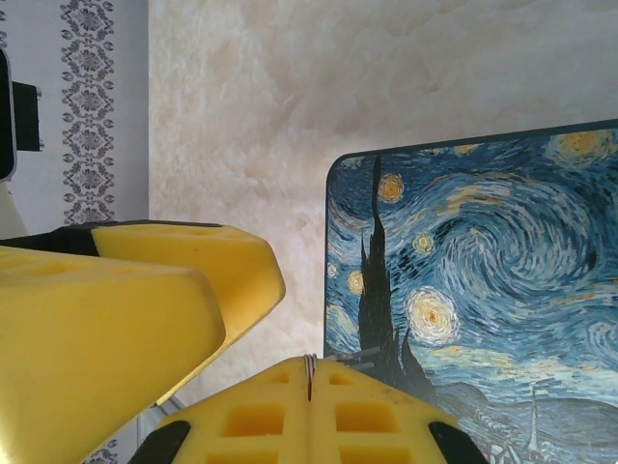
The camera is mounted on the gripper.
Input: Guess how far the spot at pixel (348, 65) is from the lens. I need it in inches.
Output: 10.9 in
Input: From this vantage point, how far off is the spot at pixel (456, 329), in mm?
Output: 143 mm
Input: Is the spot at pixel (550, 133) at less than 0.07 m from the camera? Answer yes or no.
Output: no
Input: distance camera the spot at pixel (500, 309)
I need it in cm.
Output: 13.1 cm
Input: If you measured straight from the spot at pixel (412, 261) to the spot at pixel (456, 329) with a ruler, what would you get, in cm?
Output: 3.1 cm
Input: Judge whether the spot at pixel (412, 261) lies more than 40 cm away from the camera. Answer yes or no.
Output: no
